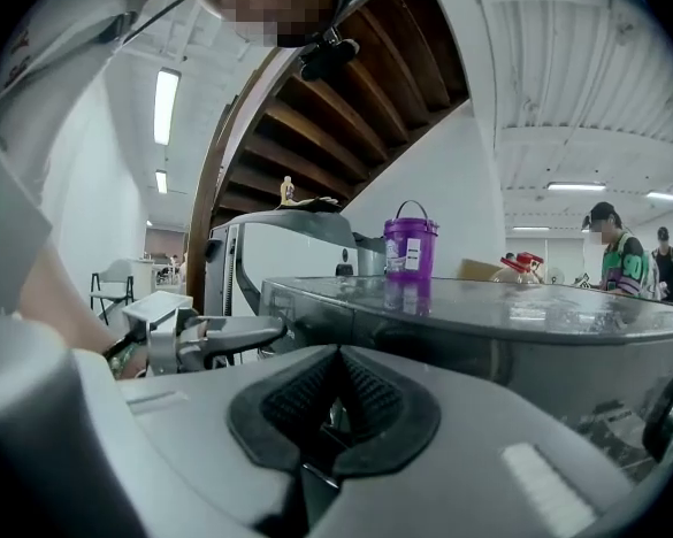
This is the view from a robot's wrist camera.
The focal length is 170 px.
Query: What depth would a depth sensor at the camera report for the purple tub at [408, 245]? I need it in centimeters. Answer in JSON.
Result: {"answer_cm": 45.1}
Query: distance camera the spot at pixel [226, 192]
I need it in centimeters. Answer in JSON.
Result: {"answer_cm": 126.0}
Query: depth from camera for the spot at pixel [483, 160]
I need it in centimeters. Answer in JSON.
Result: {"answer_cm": 108.9}
Query: what is distance of the spot at pixel [297, 196] to the camera
I need it in centimeters. Answer in JSON.
Result: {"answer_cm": 158.6}
Query: Checking: how far is the spot at pixel [433, 181] from my camera right now? I need it in centimeters. Answer in JSON.
Result: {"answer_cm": 134.9}
Query: How long would a straight line from the spot at pixel [259, 221] to the purple tub at [408, 245] be? I need it in centimeters. Answer in JSON.
Result: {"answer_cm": 48.7}
Query: How far is the spot at pixel [297, 196] away from the spot at pixel [433, 181]? I need it in centimeters. Answer in JSON.
Result: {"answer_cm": 129.1}
